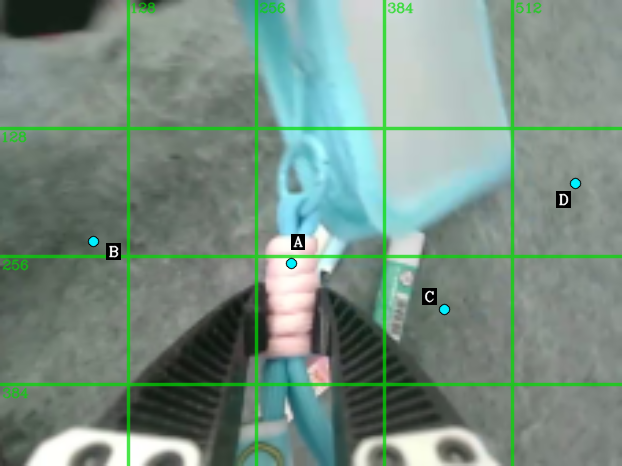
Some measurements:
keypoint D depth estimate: 34.2 cm
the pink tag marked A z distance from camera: 13.5 cm
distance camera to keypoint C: 28.8 cm
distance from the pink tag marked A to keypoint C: 18.3 cm
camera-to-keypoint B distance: 25.5 cm
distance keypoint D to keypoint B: 34.3 cm
